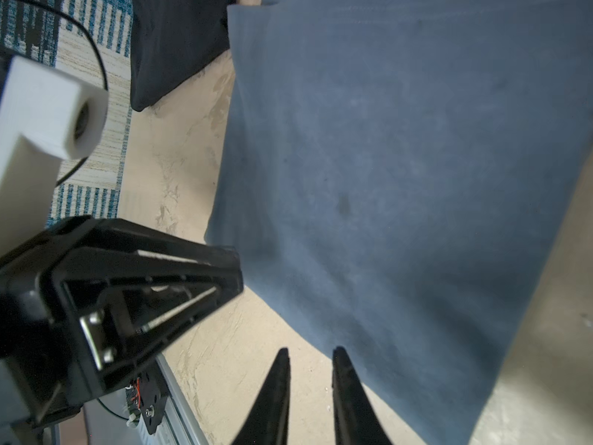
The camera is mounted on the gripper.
What's the camera depth reading for the spot at pixel <208, 83>? Give it in inches. Answer in a sentence.
The spot at pixel <208, 83> sits about 11.3in away.
Kindly provide the distance between the spot at pixel <208, 83> and the spot at pixel <239, 63>. Give it in inches. Tell me briefly.
Approximately 3.9in.
Say the depth of the spot at pixel <566, 219>. Give it in inches. Answer in a sentence.
It's roughly 3.4in from the lens.
